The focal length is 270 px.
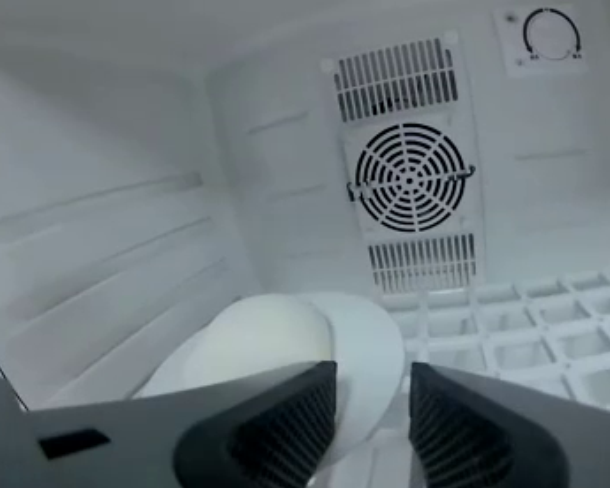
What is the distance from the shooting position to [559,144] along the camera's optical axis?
0.129 meters

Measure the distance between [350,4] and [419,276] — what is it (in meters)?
0.223

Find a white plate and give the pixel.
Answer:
[370,352]

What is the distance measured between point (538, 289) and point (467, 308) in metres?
0.059

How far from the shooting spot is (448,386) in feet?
0.249

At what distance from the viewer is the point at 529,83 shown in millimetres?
126

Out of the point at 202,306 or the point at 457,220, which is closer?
the point at 457,220

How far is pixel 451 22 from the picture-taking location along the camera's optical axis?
135 millimetres

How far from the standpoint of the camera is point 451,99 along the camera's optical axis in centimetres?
15.5

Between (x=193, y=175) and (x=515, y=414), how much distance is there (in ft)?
0.848

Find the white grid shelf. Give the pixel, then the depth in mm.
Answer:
(605,335), 81 mm

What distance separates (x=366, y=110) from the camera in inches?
7.21

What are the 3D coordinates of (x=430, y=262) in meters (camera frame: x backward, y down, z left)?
(-0.203, 0.016, -0.102)

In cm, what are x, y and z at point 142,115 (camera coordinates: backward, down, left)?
(-18.6, -9.3, 12.7)

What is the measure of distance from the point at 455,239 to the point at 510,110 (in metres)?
0.107

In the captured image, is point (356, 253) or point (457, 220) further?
point (356, 253)

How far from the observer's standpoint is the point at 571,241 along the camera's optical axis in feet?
0.475

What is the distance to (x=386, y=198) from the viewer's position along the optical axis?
0.633 ft
